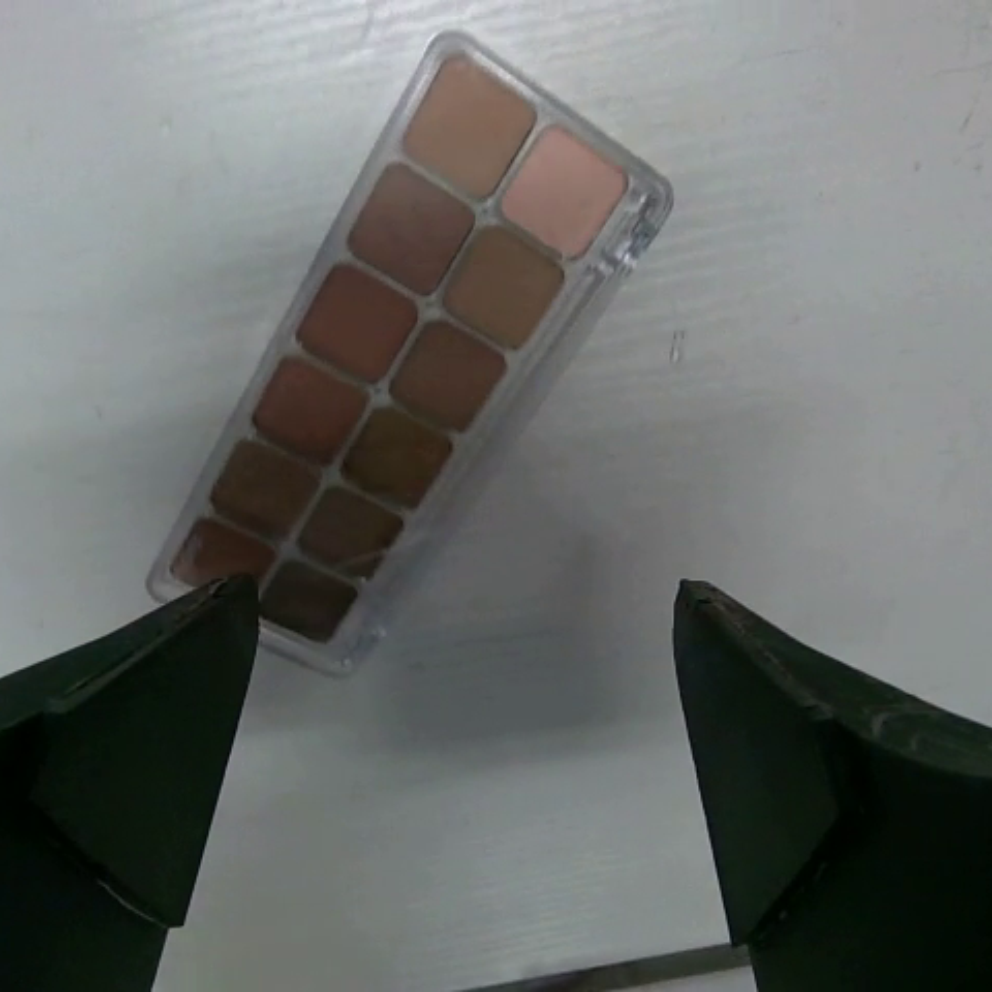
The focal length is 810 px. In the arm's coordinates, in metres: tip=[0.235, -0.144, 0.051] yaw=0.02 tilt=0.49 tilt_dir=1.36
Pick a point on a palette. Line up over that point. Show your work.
Palette: pixel (494, 222)
Going straight down, the gripper lands at: (449, 514)
Gap right in the picture ~ 0.010 m
Gap up in the picture ~ 0.063 m
Picture right, in the arm's axes = (cos(yaw), sin(yaw)) = (cos(0.02), sin(0.02)) = (1.000, 0.020)
Picture up, in the arm's axes = (-sin(yaw), cos(yaw)) = (-0.020, 1.000)
Move = gap right * picture right + gap up * picture up = 0.010 * (1.000, 0.020) + 0.063 * (-0.020, 1.000) = (0.009, 0.063) m
Goal = tip + move = (0.235, -0.144) + (0.009, 0.063) = (0.244, -0.081) m
Distance to move = sqrt(0.009**2 + 0.063**2) = 0.064 m
Lined up before the move (within 0.02 m)? 0.064 >= 0.02, so no
